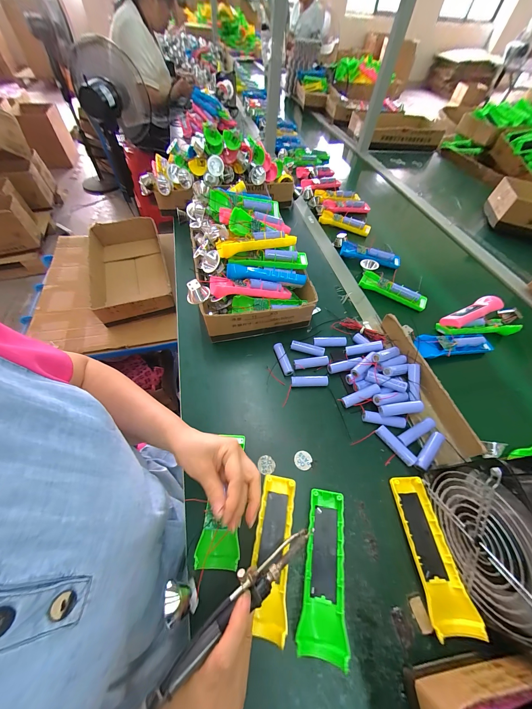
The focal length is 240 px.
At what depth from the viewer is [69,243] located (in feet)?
2.92

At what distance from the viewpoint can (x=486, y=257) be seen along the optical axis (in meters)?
0.68

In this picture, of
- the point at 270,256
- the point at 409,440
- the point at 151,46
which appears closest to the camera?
the point at 409,440

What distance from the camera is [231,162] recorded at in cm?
70.7

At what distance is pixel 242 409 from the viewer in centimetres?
41.1

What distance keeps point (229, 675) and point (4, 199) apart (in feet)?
7.33

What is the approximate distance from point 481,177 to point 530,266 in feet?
1.73

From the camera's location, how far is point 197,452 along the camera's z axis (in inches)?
10.91

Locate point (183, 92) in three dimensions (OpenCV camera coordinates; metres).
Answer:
(-0.433, -1.372, 1.251)

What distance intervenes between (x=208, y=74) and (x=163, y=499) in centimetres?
259.2

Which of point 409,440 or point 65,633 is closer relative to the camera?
point 65,633

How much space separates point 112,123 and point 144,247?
719mm

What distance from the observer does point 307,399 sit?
427mm

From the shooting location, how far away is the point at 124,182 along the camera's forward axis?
52.83 inches

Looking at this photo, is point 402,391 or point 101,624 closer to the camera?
point 101,624

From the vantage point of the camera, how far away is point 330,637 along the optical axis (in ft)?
0.86

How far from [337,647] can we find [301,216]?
36.52 inches

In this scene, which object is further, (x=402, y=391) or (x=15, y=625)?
(x=402, y=391)

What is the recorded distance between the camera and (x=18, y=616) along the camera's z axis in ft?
0.47

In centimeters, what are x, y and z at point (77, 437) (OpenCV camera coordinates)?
(-15.9, 7.0, 20.2)

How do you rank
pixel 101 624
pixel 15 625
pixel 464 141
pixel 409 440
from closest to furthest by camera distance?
pixel 15 625 < pixel 101 624 < pixel 409 440 < pixel 464 141

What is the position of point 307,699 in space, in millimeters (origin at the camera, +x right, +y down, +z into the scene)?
(42, 350, 242)

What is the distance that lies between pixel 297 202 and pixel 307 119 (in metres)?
1.04
